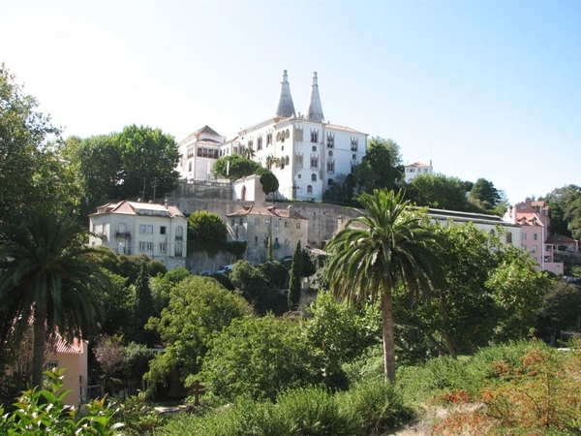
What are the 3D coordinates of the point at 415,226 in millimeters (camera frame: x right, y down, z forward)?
(4776, 314, 25406)

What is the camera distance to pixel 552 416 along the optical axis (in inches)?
595

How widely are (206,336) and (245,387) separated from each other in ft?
33.6

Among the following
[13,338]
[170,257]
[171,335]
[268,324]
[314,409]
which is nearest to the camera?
[314,409]

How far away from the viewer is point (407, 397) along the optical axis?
20969mm

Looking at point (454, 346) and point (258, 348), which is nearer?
point (258, 348)

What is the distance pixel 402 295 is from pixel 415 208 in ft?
27.2

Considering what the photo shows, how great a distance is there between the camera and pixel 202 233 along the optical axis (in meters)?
73.2

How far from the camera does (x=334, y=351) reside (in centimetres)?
2961

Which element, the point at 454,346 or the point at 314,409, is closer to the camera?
the point at 314,409

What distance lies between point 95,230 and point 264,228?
756 inches

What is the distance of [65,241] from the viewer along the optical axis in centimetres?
2420

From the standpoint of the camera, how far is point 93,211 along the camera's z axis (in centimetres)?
7712

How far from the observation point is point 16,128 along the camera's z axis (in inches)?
1113

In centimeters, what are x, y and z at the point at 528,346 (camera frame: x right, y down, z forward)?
(784, 423, 2200)

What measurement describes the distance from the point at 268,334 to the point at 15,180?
479 inches

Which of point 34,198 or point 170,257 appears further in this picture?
point 170,257

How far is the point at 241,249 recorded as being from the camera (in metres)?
74.5

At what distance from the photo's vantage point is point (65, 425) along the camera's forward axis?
735 centimetres

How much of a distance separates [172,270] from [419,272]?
136 ft

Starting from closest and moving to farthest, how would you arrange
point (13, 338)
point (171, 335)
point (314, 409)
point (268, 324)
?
point (314, 409) → point (13, 338) → point (268, 324) → point (171, 335)

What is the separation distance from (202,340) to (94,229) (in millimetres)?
37189

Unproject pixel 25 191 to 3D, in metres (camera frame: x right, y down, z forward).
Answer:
(-11.02, -1.11, 27.77)
